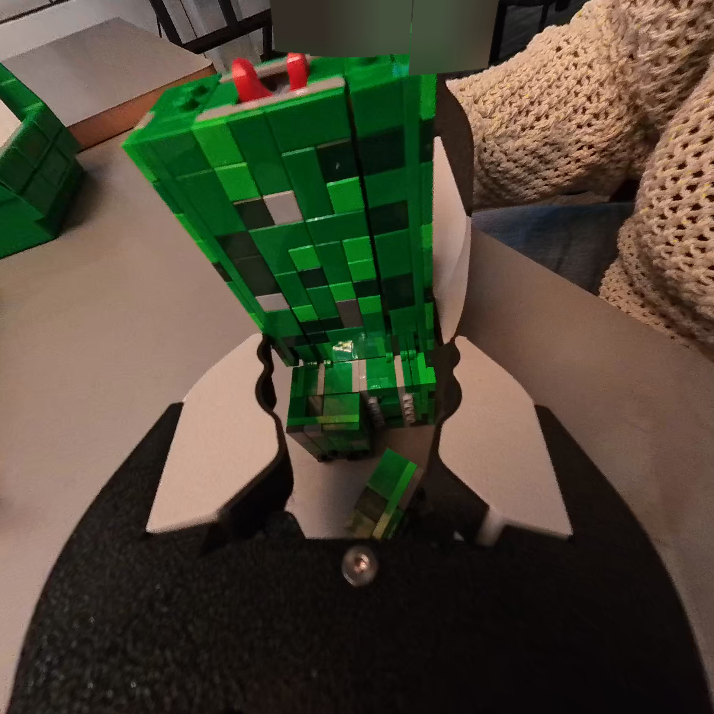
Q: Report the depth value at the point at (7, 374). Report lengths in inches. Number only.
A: 9.9
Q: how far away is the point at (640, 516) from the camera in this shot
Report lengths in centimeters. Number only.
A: 13.0
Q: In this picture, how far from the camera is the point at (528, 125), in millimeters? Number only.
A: 239
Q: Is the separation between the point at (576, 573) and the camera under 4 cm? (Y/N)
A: N
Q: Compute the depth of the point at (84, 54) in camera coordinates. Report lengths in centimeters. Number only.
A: 81.8
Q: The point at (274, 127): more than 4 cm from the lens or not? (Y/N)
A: Y
